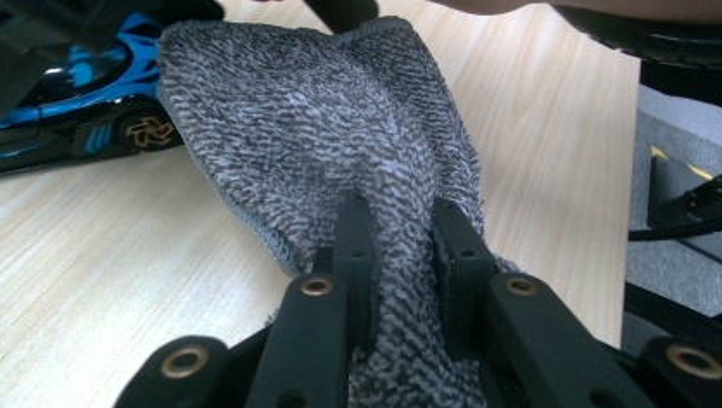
pixel (455, 185) range from camera ... 0.106 meters.
pixel (487, 267) z-depth ... 0.074 meters.
more distant: pixel (135, 298) or pixel (544, 63) ... Pixel (544, 63).
straight-line distance pixel (544, 63) to pixel (676, 114) ... 1.504 meters.
pixel (676, 114) depth beyond pixel (629, 111) ... 1.101 meters.
range to pixel (187, 230) ... 0.140 meters.
distance pixel (455, 185) to pixel (135, 298) ... 0.111 meters.
